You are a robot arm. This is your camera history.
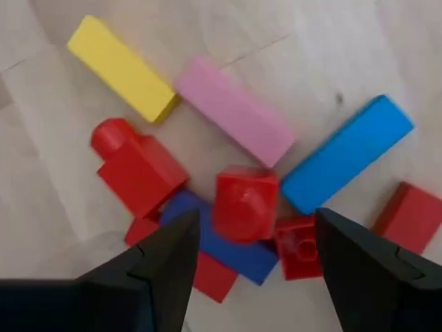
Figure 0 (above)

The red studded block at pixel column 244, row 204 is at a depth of 132 mm.
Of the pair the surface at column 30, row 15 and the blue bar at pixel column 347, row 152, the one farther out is the surface at column 30, row 15.
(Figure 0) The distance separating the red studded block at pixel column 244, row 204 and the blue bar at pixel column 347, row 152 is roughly 68 mm.
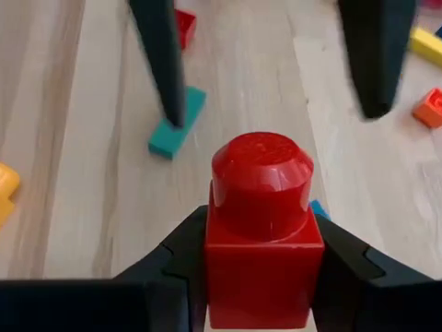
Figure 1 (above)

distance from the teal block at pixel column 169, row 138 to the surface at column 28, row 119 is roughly 124 mm
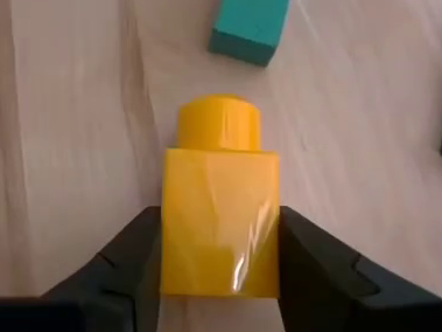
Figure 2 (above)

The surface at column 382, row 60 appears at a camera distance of 155 mm.
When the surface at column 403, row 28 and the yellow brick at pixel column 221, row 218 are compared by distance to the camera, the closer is the yellow brick at pixel column 221, row 218.
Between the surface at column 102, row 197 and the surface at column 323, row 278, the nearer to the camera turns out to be the surface at column 323, row 278.
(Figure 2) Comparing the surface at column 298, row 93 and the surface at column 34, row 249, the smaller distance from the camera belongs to the surface at column 34, row 249.
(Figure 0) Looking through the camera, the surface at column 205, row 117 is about 188 mm away.
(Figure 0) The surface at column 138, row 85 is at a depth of 178 mm.
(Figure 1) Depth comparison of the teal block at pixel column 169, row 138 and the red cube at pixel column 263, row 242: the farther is the teal block.
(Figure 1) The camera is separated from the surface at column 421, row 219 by 279 mm.
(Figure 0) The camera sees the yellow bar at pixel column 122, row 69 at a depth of 179 mm.
